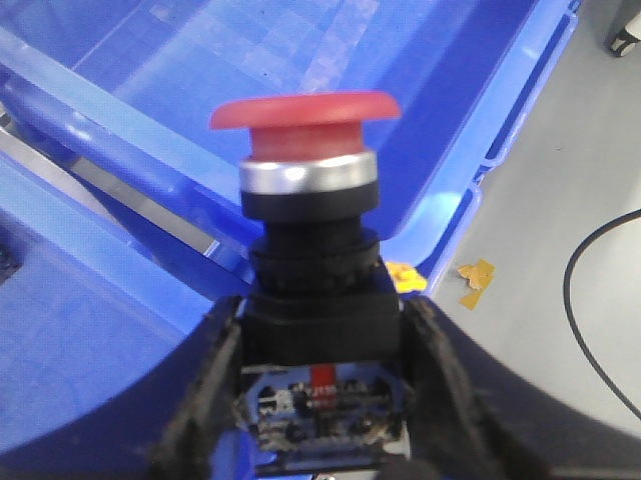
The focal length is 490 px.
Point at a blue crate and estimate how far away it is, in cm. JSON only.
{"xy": [331, 60], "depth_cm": 43.8}
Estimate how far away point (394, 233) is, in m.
0.241
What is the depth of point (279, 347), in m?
0.101
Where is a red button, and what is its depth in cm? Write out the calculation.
Position in the image: (305, 112)
Endpoints: (304, 95), (308, 159)
Apparent span = √((308 − 304)² + (159 − 95)²) = 64 px
Actual span ≈ 1.3 cm
Distance from the camera = focal length × actual span ÷ apparent span = 490 × 1.3 ÷ 64 = 10.0 cm
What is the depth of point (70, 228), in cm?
22.3
